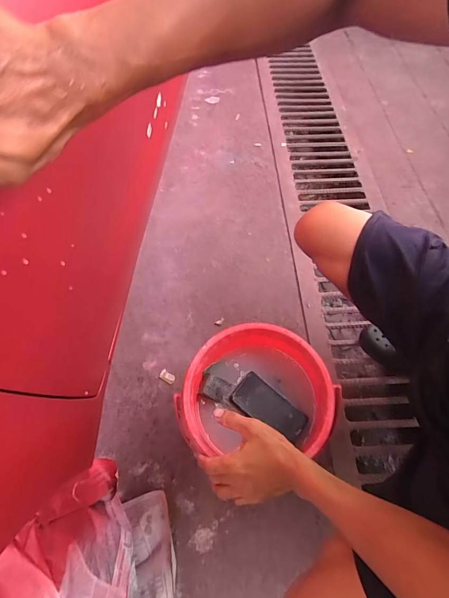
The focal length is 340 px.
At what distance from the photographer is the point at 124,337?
882 millimetres

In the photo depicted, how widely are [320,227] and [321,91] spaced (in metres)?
1.083

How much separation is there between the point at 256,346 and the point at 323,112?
43.74 inches

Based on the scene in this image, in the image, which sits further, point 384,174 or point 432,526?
point 384,174

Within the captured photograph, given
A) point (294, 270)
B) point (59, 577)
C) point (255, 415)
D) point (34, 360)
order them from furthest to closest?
1. point (294, 270)
2. point (255, 415)
3. point (59, 577)
4. point (34, 360)

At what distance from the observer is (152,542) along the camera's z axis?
2.172 ft

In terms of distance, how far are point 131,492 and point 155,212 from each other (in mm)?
765

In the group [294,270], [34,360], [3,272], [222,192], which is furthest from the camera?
[222,192]

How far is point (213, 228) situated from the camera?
1.026 meters

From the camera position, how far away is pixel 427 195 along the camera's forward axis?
109.0 cm

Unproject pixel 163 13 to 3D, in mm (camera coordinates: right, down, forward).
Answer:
(-41, -192, 217)

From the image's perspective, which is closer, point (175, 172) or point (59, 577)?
point (59, 577)

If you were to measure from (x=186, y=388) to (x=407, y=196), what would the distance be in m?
0.967

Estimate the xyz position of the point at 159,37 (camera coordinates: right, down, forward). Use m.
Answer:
(-0.044, -0.177, 0.219)

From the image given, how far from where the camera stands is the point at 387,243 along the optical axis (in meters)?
0.550

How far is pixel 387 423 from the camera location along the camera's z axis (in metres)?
0.747

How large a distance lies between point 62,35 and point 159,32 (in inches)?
2.41

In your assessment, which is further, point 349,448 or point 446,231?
point 446,231

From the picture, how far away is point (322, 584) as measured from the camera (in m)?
0.384

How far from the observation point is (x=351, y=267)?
588 mm

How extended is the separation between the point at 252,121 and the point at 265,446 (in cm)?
120.0

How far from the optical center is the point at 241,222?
40.66 inches

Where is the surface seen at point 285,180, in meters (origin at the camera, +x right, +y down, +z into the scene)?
(0.207, -0.404, 1.117)
